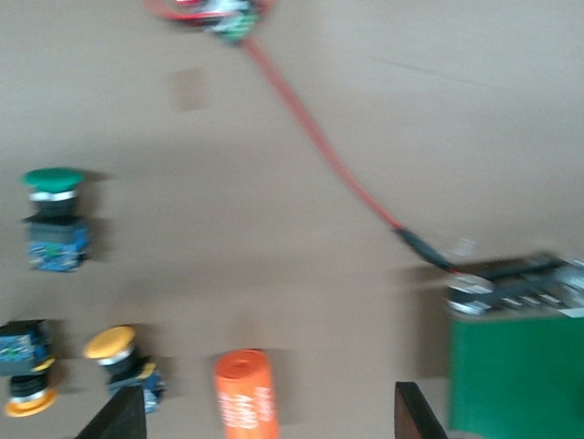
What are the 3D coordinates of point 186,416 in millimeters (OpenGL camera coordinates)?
(-103, -193, -408)

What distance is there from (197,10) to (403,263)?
0.255 metres

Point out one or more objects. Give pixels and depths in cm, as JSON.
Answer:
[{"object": "orange cylinder", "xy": [245, 401], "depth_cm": 35.1}]

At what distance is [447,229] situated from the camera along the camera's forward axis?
1.167 ft

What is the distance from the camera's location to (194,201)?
34.9 cm

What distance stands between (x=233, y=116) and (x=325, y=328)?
200 mm

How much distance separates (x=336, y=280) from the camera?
1.208 feet

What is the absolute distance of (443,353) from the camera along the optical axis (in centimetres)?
38.8

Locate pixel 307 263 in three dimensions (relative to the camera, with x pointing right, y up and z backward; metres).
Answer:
(0.013, -0.038, -0.364)

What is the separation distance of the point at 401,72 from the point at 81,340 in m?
0.360

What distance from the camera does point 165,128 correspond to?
1.093 ft

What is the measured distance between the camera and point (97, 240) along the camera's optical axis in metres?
0.359

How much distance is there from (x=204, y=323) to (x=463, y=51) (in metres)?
0.309

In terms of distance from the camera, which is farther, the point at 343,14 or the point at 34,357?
the point at 34,357

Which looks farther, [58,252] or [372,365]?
[372,365]

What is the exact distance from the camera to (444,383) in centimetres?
39.7

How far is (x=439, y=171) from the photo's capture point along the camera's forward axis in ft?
1.124

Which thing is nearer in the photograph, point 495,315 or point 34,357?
point 495,315
